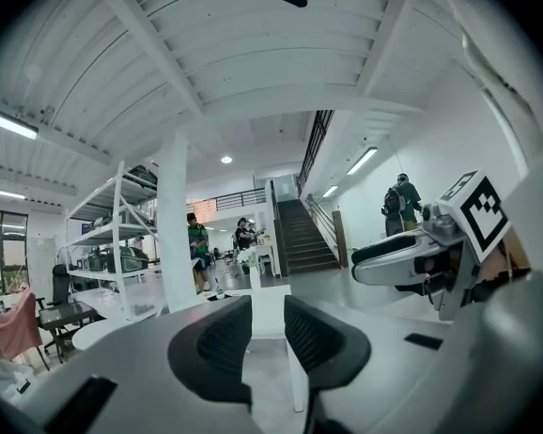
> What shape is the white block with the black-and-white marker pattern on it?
It is shaped like a cube.
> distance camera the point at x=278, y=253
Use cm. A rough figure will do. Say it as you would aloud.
two hundred ninety-six centimetres
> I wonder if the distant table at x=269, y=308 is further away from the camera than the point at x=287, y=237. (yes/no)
no
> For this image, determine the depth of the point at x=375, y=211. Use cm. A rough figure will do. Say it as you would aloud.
three hundred fifteen centimetres
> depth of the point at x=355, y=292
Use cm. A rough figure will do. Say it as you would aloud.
one hundred seventy centimetres
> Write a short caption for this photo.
Gripper view of a bright indoor workspace
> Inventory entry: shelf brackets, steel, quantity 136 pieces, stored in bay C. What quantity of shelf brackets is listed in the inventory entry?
The entry lists 136 pieces.
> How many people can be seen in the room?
Three
